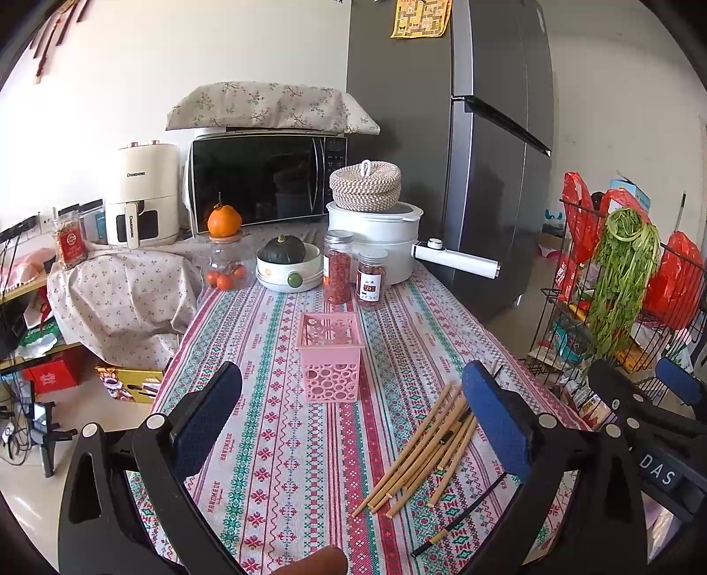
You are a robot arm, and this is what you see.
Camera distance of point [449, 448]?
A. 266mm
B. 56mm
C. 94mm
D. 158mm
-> A
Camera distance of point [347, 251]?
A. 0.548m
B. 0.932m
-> A
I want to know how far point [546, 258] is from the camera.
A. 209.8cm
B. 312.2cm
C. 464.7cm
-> A
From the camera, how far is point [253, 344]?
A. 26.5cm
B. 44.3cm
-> B
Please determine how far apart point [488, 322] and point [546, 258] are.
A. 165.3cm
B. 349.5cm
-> A
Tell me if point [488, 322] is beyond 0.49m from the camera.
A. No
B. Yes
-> B
